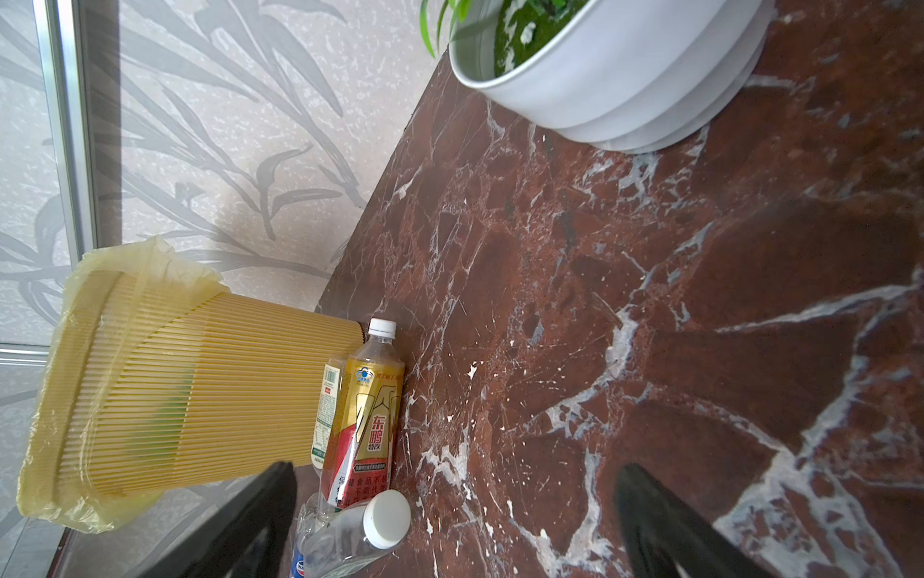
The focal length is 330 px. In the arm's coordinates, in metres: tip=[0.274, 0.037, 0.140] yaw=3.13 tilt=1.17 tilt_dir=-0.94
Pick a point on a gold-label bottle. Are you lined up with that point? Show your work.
Gold-label bottle: pixel (362, 415)
Where the gripper would land, going straight down: (653, 452)
Offset right in the image ~ -0.255 m
Offset up in the image ~ 0.021 m
Image right, in the arm's axes = (cos(yaw), sin(yaw)) = (cos(3.13), sin(3.13)) = (-1.000, 0.012)
Image up, in the arm's axes = (-sin(yaw), cos(yaw)) = (-0.012, -1.000)
Move = offset right * image right + offset up * image up = -0.255 * (-1.000, 0.012) + 0.021 * (-0.012, -1.000) = (0.255, -0.024) m
Target = tip + move = (0.274, 0.037) + (0.255, -0.024) = (0.529, 0.013) m
Length of the move = sqrt(0.255**2 + (-0.024)**2) = 0.256 m
Lined up (within 0.02 m)? 0.256 >= 0.02, so no
